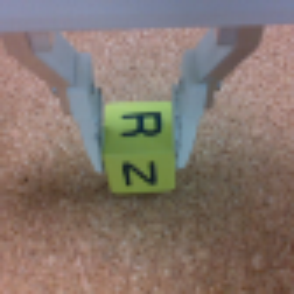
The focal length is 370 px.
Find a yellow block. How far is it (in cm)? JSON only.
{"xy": [138, 152], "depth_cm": 17.5}
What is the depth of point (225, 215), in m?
0.189
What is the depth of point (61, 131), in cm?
23.1
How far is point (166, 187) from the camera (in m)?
0.193
